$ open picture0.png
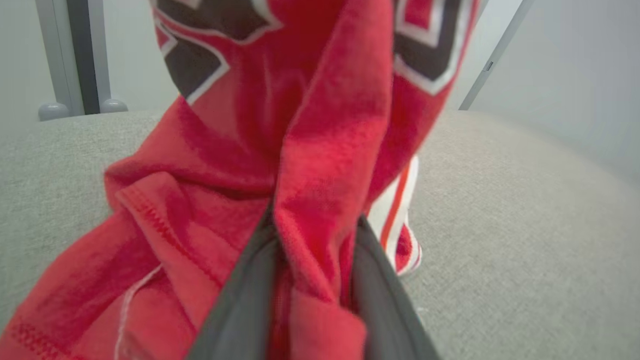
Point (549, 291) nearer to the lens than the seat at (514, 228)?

Yes

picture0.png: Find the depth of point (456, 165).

Approx. 302 millimetres

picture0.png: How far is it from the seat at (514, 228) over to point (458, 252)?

Approx. 85 millimetres

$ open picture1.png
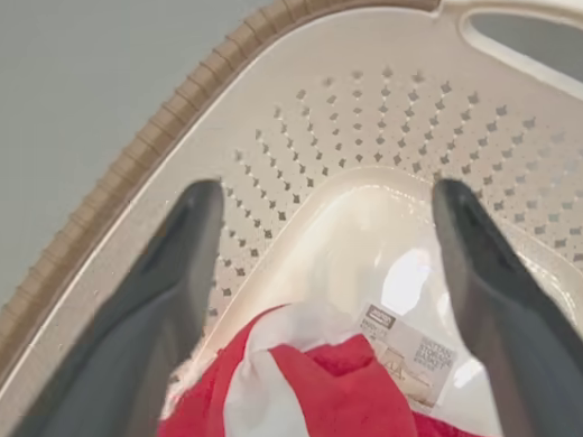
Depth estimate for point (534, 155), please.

Approx. 223 millimetres

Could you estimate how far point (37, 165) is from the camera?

Approx. 360 millimetres

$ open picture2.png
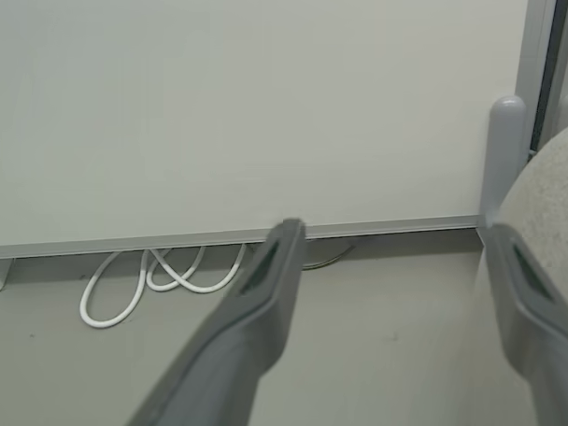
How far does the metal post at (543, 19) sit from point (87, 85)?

Approx. 459 millimetres

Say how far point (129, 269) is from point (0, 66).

Approx. 296 millimetres

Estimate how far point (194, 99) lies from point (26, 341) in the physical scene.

Approx. 363 millimetres

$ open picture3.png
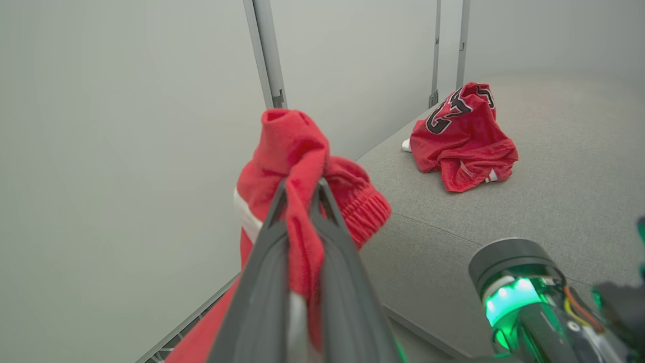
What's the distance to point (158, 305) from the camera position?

Approx. 582 millimetres

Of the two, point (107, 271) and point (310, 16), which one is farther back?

Point (310, 16)

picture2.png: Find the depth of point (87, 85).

Approx. 507 millimetres

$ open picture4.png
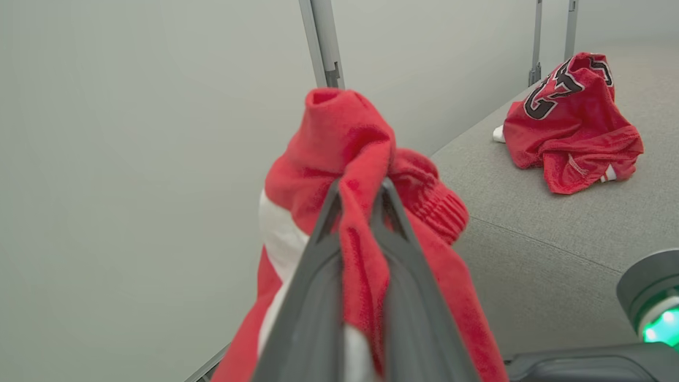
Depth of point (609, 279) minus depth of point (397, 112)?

Approx. -529 millimetres

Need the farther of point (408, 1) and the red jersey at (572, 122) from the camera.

Point (408, 1)

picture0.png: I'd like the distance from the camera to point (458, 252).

Approx. 181 millimetres

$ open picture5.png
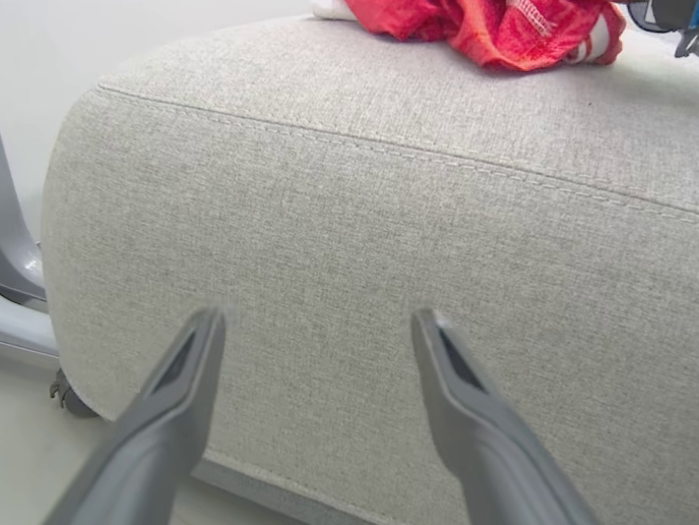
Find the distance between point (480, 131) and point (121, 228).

Approx. 187 millimetres

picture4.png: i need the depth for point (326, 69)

Approx. 709 millimetres

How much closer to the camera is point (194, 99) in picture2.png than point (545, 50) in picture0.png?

216 millimetres

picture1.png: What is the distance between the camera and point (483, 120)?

Approx. 222 millimetres

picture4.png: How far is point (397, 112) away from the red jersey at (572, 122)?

Approx. 484 millimetres

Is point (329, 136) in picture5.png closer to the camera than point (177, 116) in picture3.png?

Yes

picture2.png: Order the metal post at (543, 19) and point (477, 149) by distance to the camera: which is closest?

The metal post at (543, 19)

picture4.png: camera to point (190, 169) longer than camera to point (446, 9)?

No

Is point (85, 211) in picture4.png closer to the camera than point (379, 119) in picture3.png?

Yes

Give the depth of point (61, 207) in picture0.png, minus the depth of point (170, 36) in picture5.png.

-603 millimetres

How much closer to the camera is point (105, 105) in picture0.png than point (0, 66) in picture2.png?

78 millimetres

